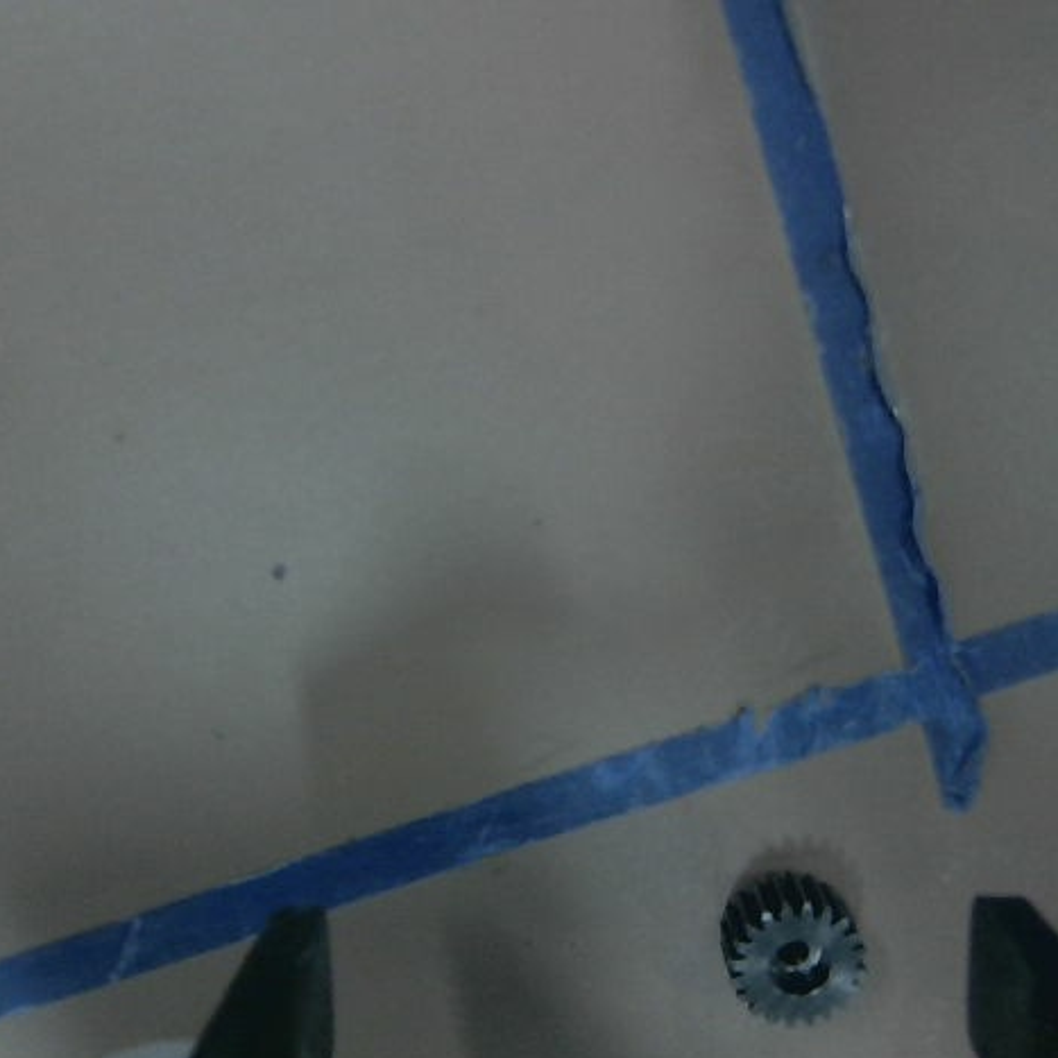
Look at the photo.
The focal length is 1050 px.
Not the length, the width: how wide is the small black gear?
Looks like 2.2 cm.
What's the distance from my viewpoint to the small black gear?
Maybe 17.1 cm.
